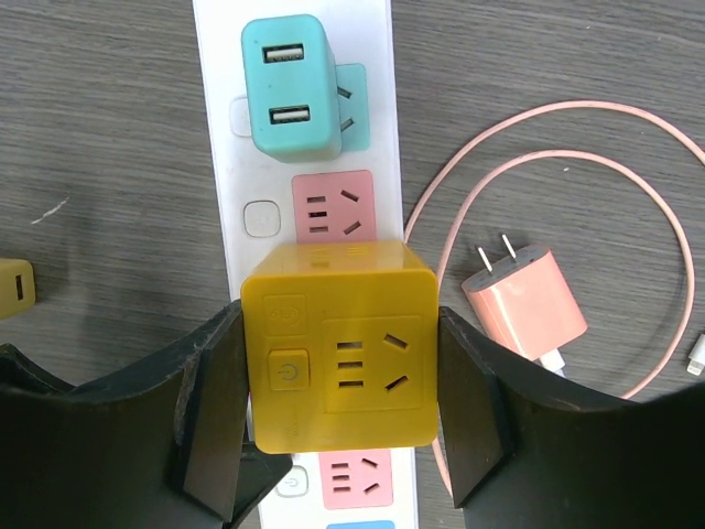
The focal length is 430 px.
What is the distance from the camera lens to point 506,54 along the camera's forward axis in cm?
19.9

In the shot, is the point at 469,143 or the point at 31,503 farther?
the point at 469,143

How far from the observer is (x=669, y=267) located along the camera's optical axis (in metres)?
0.22

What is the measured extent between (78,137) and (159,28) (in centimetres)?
6.4

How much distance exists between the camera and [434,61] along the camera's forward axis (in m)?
0.20

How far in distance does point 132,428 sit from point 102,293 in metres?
0.18

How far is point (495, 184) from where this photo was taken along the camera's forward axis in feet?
0.69

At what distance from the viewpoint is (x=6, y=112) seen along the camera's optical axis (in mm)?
203

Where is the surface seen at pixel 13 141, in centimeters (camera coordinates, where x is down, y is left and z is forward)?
(-5.9, 16.4, 20.5)

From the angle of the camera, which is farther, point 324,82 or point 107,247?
point 107,247

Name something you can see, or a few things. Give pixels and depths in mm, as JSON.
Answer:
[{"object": "loose pink charger", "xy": [522, 303], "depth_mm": 199}, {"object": "teal charger", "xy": [289, 88], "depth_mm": 134}, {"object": "white power strip", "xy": [221, 66], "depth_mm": 180}]

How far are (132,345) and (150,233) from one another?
0.198ft

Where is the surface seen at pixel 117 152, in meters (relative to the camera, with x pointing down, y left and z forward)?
(-0.054, 0.114, 0.206)

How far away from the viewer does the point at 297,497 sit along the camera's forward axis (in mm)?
217

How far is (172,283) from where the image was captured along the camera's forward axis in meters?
0.22

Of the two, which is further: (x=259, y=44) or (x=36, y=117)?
(x=36, y=117)

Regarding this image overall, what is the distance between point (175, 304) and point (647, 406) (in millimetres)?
215

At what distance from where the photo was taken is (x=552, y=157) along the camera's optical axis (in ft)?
0.68
